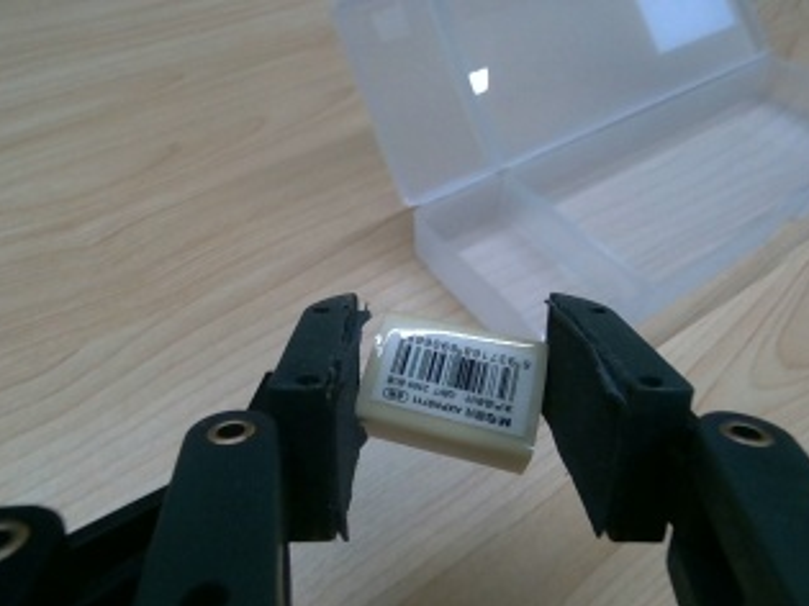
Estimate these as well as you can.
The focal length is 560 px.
1. Tell me how wide the white barcode label seen at x=455, y=378 is. Report lengths in millimeters.
13 mm
2. how long is the thing, the white barcode label seen at x=455, y=378
Report lengths in millimeters.
23 mm
3. What's the depth to the box seen at x=607, y=142? Report lengths in millimeters.
235 mm
4. What's the camera depth reading for the white barcode label seen at x=455, y=378? Report lengths in millimeters.
86 mm
5. What distance is there between the white barcode label seen at x=455, y=378 and the box seen at x=607, y=142? Report lengths in millimeters.
187 mm
